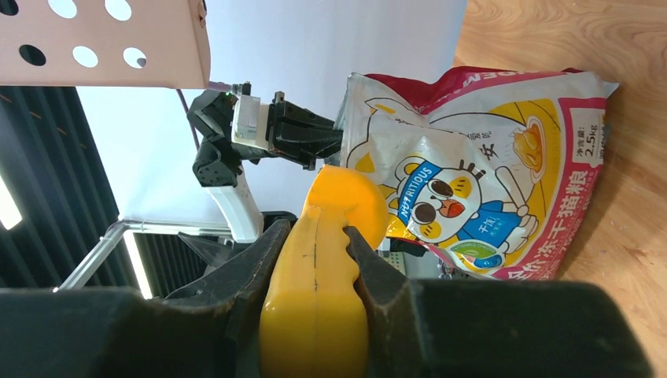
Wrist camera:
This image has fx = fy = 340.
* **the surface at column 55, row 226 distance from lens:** 2.242 meters
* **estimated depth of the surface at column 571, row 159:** 0.318 meters
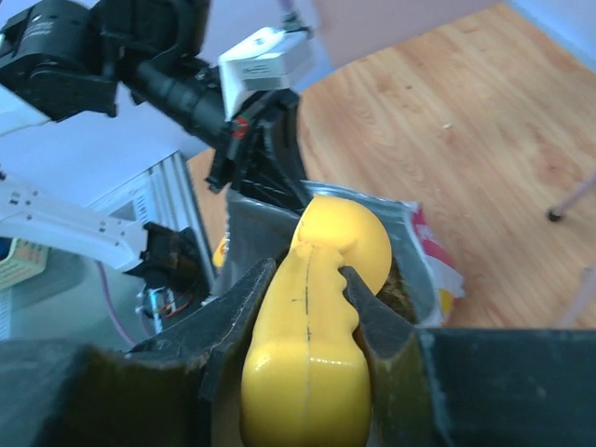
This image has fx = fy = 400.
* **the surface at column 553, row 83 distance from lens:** 0.616 meters
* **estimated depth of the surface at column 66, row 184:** 0.865 meters
